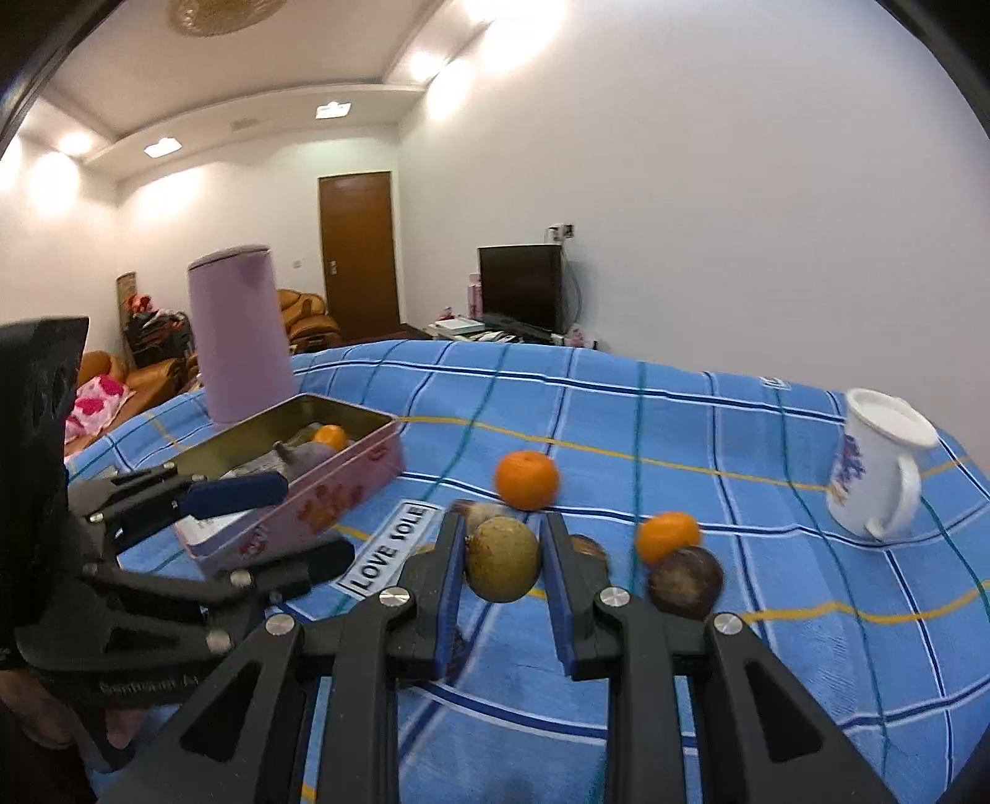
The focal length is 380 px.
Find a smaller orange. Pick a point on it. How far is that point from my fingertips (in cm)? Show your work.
Where the fingertips would meet: pixel (502, 530), depth ~ 12.9 cm
Smaller orange: pixel (527, 478), depth ~ 25.9 cm
Forward = object depth - fingertip depth = 25.9 - 12.9 = 13.0 cm
Right of the fingertips ~ 1.8 cm
Down from the fingertips ~ 0.0 cm
Total distance = sqrt(forward**2 + right**2 + down**2) = sqrt(13.0**2 + 1.8**2 + 0.0**2) = 13.1 cm
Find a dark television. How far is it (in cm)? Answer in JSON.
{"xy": [520, 277], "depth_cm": 192.8}
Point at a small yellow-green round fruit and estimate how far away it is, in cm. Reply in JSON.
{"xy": [503, 548], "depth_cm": 10.8}
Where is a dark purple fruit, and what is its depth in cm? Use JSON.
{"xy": [685, 582], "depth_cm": 16.4}
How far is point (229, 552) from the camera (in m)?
0.178
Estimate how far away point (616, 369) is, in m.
0.380
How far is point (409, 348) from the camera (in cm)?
47.3
